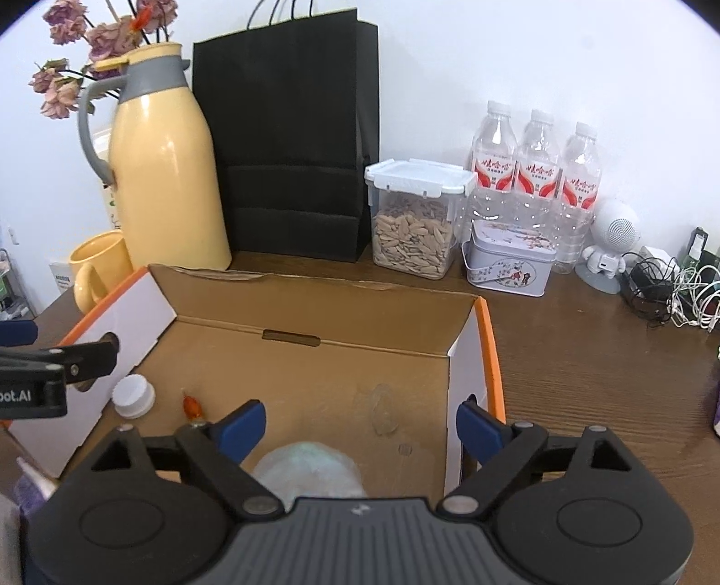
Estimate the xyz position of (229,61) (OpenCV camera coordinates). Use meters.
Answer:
(-0.172, -0.314, 0.354)

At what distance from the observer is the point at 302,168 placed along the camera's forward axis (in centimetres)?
40.6

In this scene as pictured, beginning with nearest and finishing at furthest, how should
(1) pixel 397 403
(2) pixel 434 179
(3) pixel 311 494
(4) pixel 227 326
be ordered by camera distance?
(3) pixel 311 494 < (1) pixel 397 403 < (4) pixel 227 326 < (2) pixel 434 179

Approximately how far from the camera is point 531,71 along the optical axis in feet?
1.153

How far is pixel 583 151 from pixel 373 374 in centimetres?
40.6

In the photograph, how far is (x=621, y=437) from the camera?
21.1 cm

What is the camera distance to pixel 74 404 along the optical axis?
197 mm

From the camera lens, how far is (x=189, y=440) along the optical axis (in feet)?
0.245

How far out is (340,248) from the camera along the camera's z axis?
44.5cm

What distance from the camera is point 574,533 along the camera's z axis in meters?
0.038

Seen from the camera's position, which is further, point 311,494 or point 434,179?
point 434,179

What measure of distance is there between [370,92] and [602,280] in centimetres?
42.1

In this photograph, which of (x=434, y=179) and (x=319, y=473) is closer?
(x=319, y=473)

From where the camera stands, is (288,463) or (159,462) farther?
(288,463)

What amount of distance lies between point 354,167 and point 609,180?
0.379 meters

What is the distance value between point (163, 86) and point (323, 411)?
377 mm

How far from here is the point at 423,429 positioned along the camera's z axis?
23.4 centimetres

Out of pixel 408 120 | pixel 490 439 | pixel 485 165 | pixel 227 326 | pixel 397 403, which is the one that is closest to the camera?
pixel 490 439

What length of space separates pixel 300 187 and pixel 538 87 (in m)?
0.359

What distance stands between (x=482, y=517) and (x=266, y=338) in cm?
28.8

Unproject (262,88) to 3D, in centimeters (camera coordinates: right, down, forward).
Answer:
(-12.2, -26.2, 36.5)

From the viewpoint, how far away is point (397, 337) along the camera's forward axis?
295 millimetres

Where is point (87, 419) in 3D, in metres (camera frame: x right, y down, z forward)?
(-0.236, 0.102, 0.207)
